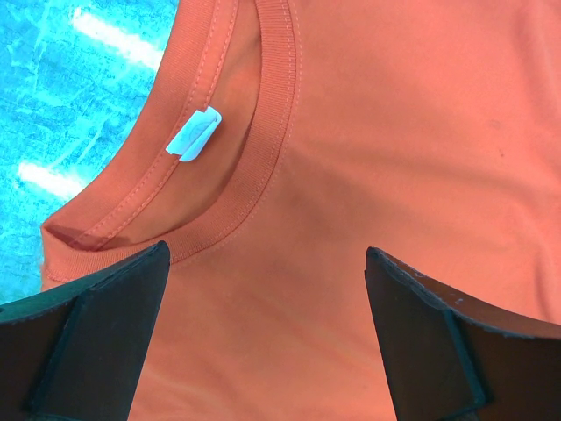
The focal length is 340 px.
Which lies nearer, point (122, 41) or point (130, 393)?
point (130, 393)

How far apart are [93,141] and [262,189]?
9.3cm

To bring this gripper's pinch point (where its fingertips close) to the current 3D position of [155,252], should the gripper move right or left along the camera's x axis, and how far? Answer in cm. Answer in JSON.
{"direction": "left", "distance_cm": 4.3}

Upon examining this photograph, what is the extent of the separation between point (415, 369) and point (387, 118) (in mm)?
159

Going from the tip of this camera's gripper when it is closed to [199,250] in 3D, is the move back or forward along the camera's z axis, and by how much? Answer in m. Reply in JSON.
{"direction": "forward", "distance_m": 0.056}

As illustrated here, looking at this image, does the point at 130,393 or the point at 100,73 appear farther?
the point at 100,73

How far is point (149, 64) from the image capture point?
173mm

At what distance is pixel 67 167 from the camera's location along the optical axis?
176 millimetres

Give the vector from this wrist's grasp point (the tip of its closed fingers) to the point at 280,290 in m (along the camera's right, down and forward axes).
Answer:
(0.006, 0.034, 0.077)

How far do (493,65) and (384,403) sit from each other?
264 mm

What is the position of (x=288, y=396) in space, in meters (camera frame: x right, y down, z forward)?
(0.007, 0.136, 0.252)

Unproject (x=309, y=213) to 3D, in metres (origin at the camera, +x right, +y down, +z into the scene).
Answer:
(0.019, 0.000, 0.217)

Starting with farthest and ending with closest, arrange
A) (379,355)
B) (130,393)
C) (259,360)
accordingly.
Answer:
(379,355) → (259,360) → (130,393)

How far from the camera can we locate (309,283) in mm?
231

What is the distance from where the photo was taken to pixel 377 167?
22.0 cm

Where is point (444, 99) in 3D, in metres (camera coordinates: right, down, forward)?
(0.107, -0.073, 0.219)

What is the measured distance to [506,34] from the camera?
218mm

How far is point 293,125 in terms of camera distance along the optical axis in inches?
7.85

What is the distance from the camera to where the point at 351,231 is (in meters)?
0.228

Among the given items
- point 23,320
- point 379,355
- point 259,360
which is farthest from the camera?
point 379,355

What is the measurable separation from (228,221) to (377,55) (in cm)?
13.2

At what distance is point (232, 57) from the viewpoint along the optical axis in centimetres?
18.1

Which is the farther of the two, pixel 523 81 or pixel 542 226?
pixel 542 226

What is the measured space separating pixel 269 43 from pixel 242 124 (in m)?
0.045

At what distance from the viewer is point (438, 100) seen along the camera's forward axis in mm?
218

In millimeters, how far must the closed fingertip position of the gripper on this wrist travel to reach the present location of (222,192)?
64

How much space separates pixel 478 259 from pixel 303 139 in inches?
6.72
